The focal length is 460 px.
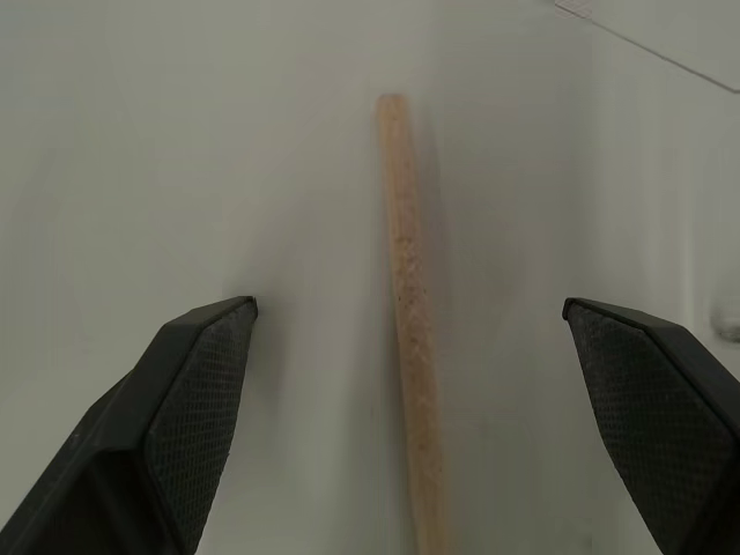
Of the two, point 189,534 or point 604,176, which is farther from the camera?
point 604,176

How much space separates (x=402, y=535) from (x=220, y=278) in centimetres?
6.7

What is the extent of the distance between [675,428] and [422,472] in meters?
0.048

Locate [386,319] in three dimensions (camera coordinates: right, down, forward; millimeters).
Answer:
(4, 9, 102)

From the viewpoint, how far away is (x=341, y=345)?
0.329ft

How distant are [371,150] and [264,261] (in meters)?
0.037

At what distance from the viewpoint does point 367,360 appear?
100 millimetres

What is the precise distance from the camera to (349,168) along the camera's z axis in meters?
0.108

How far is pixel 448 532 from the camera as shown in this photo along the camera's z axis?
9.3 centimetres

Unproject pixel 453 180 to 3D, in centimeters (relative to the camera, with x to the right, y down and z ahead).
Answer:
(2.0, -2.4, 11.1)

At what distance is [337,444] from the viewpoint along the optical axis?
96mm

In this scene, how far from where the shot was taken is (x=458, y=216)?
0.109 meters

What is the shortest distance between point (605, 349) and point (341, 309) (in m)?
0.054

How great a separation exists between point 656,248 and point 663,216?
0.033 ft

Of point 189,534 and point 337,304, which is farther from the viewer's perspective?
point 337,304

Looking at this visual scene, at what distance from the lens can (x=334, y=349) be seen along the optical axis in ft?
0.328

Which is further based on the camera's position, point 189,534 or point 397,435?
point 397,435

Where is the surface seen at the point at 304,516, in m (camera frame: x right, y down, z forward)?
(-0.013, 0.048, 0.091)

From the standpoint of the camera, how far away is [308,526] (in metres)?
0.091

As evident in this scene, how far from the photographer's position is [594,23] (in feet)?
0.449
